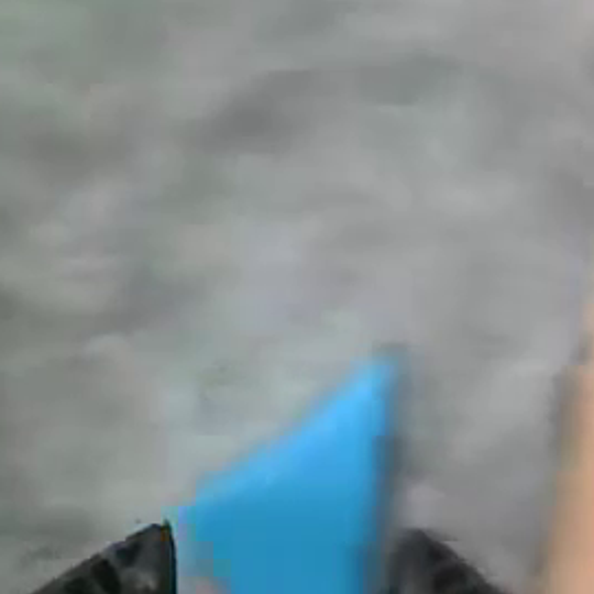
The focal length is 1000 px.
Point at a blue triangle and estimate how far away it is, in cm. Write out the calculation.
Location: (300, 524)
Edges: (178, 508), (383, 530)
Span in the image = sqrt((383 - 178)^2 + (530 - 508)^2) = 206 px
Actual span: about 3.0 cm
Distance = focal length * actual span / span in the image = 1000 * 3.0 / 206 = 14.6 cm
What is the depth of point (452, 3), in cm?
13.3
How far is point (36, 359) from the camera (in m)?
0.15
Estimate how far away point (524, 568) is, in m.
0.14
